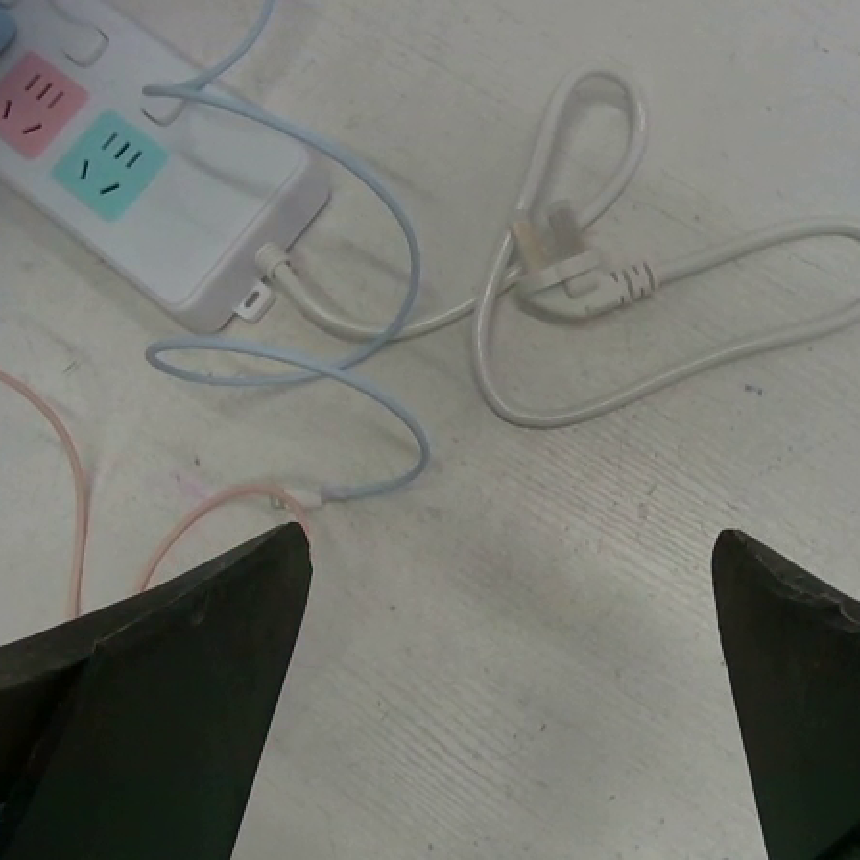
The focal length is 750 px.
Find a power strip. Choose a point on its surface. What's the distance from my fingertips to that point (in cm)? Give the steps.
Where the fingertips would meet: at (508, 548), depth ≈ 14.9 cm
Power strip: at (175, 192), depth ≈ 27.6 cm
Forward = object depth − fingertip depth = 27.6 − 14.9 = 12.7 cm
Right of the fingertips ≈ -12.9 cm
Down from the fingertips ≈ -11.7 cm
Straight-line distance = √(forward² + right² + down²) = √(12.7² + (-12.9)² + (-11.7)²) = 21.6 cm
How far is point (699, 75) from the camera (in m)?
0.304
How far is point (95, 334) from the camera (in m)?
0.303
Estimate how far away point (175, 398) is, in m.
0.298
